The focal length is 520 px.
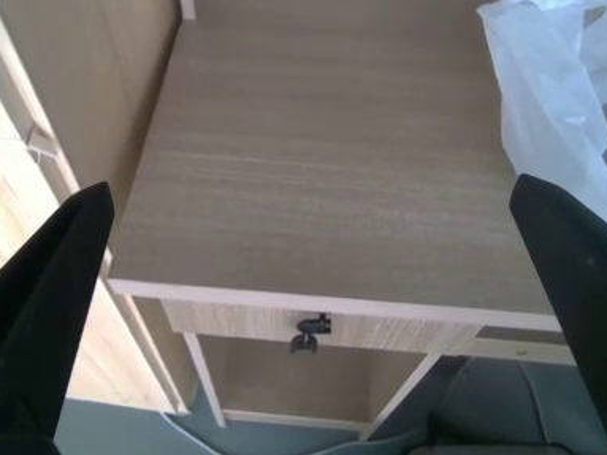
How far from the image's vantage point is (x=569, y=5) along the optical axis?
0.433m

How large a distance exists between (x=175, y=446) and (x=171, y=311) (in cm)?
63.2

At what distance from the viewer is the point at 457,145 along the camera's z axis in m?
0.499

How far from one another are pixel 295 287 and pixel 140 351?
1.151 ft

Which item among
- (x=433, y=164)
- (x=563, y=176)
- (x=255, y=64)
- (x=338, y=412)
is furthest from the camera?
(x=338, y=412)

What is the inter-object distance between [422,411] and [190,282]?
806 mm

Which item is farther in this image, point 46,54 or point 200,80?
point 200,80

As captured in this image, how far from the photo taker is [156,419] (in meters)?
1.020

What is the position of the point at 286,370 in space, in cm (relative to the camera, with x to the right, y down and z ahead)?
(-3.2, 26.4, 96.6)

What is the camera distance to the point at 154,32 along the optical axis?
0.510 metres

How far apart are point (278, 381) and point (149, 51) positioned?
2.124 ft

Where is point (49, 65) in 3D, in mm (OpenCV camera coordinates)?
(-166, -106, 328)

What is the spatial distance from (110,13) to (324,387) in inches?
29.40

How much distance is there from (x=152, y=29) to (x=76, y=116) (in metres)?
0.172

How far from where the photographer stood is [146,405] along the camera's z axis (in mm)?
954

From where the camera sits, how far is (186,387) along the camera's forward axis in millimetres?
948

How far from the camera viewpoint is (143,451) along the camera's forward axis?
990 mm

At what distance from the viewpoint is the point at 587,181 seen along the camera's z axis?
34.0 cm

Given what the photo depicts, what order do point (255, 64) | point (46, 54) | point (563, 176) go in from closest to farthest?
point (46, 54) < point (563, 176) < point (255, 64)

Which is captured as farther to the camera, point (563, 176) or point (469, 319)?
point (469, 319)

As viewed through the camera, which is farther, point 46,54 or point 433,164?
point 433,164

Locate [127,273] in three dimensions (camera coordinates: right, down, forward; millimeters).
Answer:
(-138, 37, 403)

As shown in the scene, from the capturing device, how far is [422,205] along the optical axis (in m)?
0.458
